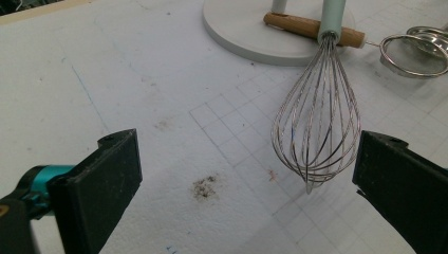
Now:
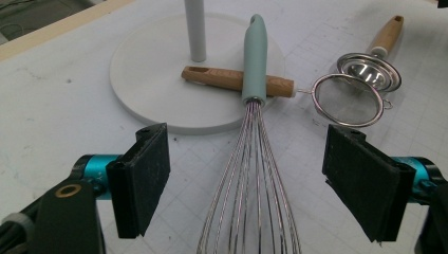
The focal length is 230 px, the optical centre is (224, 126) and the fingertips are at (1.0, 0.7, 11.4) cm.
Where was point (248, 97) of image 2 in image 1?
[325, 31]
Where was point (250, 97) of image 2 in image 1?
[327, 32]
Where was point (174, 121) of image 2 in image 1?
[254, 49]
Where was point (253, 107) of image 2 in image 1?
[328, 41]
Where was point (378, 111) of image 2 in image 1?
[445, 68]
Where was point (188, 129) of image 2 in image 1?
[265, 56]
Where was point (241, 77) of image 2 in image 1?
[317, 24]
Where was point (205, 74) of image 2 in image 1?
[285, 18]
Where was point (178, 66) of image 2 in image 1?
[259, 14]
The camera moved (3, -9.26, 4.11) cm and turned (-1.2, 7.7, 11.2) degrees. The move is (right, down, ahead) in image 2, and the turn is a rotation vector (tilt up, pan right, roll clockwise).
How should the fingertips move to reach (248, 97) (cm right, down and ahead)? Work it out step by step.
Same point in image 1: (325, 31)
Lens distortion: small
With the camera's turn undone = (325, 31) rotated by (1.2, -7.7, -11.2) degrees = (271, 15)
Disparity in y = 15 - 97 = -82 px
Pixels from centre = 15 - 126 = -111 px
Depth = (focal length * move down - pixels from centre * move ahead) / disparity = (230 * (-9.26) - (-111) * 4.11) / (-82) = (-2129.8 - (-456.21)) / (-82) = -1673.59 / (-82) = 20.4 cm
Right of the camera = (x - centre x) * depth / focal length = (248 - 224) * 20.4 / 230 = 2.1 cm
Down from the camera = (y - centre y) * depth / focal length = (97 - 126) * 20.4 / 230 = -2.6 cm
From the fingertips = (right, down, depth) - fingertips = (2.1, -2.6, 20.4) - (1.0, 0.7, 11.4) = (1.1, -3.3, 9.0) cm
Would closing now pinch that exact spot? no
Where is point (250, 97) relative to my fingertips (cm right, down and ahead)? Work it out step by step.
Same point in image 1: (327, 32)
Lens distortion: small
With the camera's turn undone = (327, 32) rotated by (1.2, -7.7, -11.2) degrees = (273, 16)
Disparity in y = 16 - 97 = -81 px
Pixels from centre = 16 - 126 = -110 px
Depth = (focal length * move down - pixels from centre * move ahead) / disparity = (230 * (-9.26) - (-110) * 4.11) / (-81) = (-2129.8 - (-452.1)) / (-81) = -1677.7 / (-81) = 20.7 cm
Right of the camera = (x - centre x) * depth / focal length = (250 - 224) * 20.7 / 230 = 2.3 cm
Down from the camera = (y - centre y) * depth / focal length = (97 - 126) * 20.7 / 230 = -2.6 cm
From the fingertips = (right, down, depth) - fingertips = (2.3, -2.6, 20.7) - (1.0, 0.7, 11.4) = (1.3, -3.3, 9.3) cm
Would closing now pinch that exact spot? no
